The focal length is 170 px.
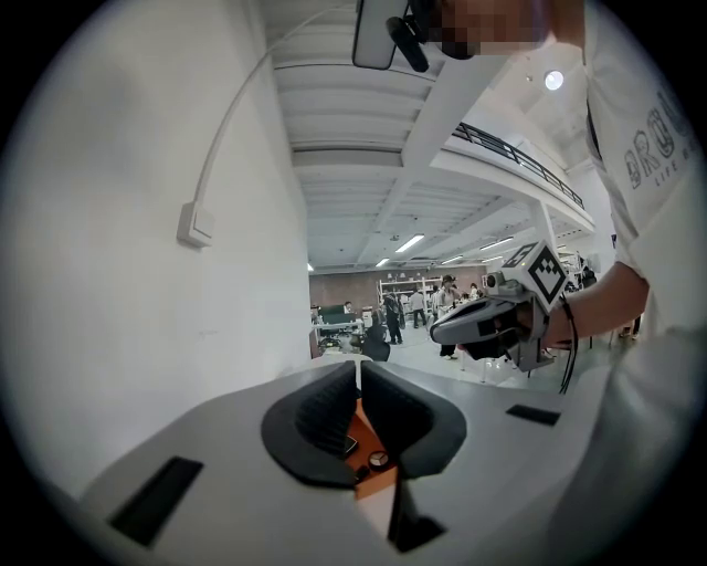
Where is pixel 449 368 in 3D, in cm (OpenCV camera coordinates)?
(167.0, 150.0, 248.8)

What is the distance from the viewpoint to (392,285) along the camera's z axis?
4.421m

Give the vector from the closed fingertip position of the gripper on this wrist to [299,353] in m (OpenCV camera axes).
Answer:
(-0.467, 0.555, 1.230)

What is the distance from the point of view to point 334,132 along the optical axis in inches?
45.78

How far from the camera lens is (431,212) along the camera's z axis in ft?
8.982

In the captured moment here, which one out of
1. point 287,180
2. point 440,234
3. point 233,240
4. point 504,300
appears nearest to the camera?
point 504,300

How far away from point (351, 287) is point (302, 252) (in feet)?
8.556

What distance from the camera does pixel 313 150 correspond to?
1335 mm

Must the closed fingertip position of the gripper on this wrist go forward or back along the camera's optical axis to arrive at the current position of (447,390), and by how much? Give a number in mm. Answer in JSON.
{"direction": "back", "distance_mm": 52}

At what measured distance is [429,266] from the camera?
4421mm

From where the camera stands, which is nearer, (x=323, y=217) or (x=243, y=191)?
(x=243, y=191)

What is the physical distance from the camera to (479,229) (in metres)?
3.206

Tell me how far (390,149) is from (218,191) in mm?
1645

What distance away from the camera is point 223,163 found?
0.391 meters

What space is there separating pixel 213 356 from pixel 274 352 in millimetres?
476

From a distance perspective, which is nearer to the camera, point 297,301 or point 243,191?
point 243,191

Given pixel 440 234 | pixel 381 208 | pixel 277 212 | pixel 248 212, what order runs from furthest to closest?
pixel 440 234 > pixel 381 208 > pixel 277 212 > pixel 248 212

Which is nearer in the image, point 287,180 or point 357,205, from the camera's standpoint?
point 287,180

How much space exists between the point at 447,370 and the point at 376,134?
3416 mm

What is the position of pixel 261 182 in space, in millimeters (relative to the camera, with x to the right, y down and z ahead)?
(-467, -509, 711)

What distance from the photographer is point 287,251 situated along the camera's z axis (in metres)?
1.240

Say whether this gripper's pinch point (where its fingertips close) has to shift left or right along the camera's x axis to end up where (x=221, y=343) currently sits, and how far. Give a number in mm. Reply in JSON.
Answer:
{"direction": "left", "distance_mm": 391}

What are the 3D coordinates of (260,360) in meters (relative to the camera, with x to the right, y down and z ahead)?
(-0.397, 0.334, 0.620)

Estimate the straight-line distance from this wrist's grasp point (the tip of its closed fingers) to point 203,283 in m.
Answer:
0.468

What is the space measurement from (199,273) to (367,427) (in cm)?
60.1

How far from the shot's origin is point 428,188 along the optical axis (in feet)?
6.831

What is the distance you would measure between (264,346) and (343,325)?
2890 mm
